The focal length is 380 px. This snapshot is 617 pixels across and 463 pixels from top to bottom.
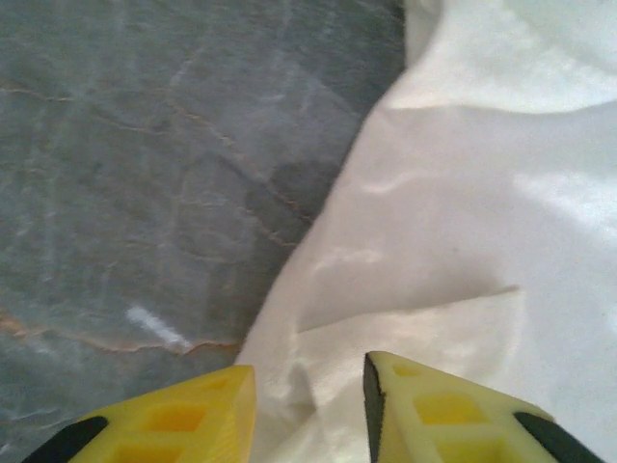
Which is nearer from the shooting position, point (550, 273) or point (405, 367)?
point (405, 367)

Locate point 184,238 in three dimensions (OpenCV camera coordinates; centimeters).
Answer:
(-3.7, 0.2, 11.7)

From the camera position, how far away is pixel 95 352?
0.120m

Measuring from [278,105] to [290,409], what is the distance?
0.097m

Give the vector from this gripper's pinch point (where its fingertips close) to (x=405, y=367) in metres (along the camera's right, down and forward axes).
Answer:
(0.021, -0.005, -0.012)

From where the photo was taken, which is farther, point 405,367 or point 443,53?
point 443,53

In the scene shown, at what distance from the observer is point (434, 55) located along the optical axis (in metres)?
0.116

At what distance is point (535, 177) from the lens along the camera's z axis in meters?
0.120

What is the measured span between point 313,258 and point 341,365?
0.036 m

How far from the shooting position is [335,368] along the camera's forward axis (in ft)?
0.400

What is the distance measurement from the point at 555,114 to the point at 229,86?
0.102 m

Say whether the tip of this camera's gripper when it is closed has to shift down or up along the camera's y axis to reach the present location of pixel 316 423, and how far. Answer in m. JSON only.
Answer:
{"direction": "down", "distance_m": 0.027}

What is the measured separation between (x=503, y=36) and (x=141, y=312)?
142mm

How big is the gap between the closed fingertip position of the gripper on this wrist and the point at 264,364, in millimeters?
32

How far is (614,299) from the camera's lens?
0.124 metres

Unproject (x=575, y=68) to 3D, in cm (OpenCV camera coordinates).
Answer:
(8.5, -5.1, 11.7)

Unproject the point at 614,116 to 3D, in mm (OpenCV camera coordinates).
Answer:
(98, -37, 119)

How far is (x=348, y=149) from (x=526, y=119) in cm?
5.7

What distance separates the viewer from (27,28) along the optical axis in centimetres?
11.1

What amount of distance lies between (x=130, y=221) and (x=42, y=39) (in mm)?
59

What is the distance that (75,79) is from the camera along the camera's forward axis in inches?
4.43

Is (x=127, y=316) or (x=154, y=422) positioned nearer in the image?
(x=154, y=422)

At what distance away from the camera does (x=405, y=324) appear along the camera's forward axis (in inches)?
4.80

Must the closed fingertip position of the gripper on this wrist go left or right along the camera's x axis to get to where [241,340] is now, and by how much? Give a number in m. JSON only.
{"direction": "left", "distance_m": 0.021}

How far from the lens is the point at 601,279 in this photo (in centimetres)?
12.3
